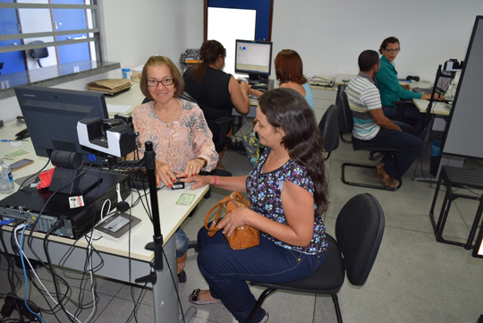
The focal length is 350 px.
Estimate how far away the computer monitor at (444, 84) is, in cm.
368.8
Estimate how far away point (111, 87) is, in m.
3.100
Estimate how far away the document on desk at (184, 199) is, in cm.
161.8
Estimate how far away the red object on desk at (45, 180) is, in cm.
144.8
